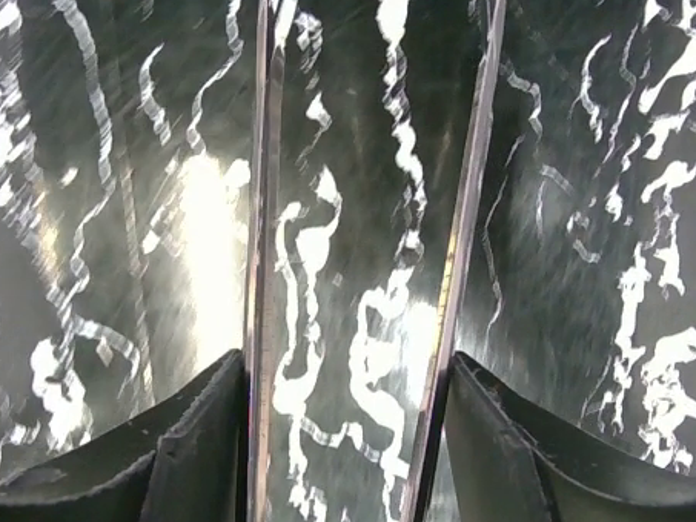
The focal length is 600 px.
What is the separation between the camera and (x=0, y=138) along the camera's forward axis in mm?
288

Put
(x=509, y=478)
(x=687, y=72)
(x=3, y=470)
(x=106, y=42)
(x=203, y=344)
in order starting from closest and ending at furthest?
(x=509, y=478), (x=687, y=72), (x=106, y=42), (x=203, y=344), (x=3, y=470)

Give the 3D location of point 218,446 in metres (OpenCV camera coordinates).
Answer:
(-0.024, 0.034, 0.109)

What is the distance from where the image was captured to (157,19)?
0.266 metres

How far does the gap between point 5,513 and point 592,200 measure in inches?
10.13

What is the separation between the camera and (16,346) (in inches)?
12.37

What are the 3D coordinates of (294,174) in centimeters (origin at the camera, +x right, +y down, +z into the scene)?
(-2.4, -3.9, 27.4)

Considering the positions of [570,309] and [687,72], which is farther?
[570,309]

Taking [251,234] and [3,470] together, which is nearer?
[251,234]

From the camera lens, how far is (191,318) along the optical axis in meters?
0.298

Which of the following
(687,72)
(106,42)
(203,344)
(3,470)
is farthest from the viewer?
(3,470)

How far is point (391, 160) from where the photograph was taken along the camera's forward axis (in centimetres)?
26.8

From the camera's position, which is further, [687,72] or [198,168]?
[198,168]

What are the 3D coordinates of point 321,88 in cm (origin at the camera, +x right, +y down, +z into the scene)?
(-1.1, -7.5, 26.4)

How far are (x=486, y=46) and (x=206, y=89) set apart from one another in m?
0.122

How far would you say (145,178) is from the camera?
0.284 m

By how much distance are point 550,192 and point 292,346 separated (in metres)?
0.139

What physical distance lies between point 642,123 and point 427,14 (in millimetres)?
100

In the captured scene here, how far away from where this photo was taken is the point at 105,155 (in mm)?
283

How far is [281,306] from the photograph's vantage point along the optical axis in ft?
0.952

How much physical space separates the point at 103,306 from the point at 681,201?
27.4cm

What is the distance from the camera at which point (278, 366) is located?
0.298 metres

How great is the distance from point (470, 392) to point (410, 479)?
209mm
